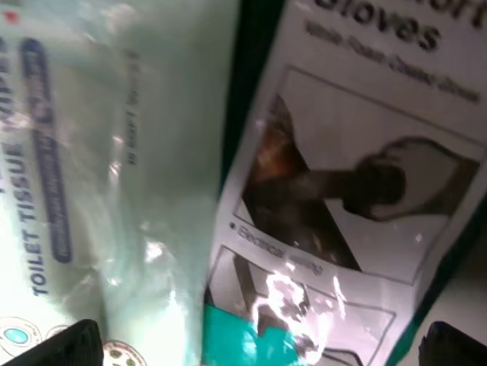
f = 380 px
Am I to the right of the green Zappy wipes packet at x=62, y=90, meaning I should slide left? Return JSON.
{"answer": true}

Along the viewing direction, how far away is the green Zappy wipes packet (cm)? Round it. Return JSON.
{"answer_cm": 8}

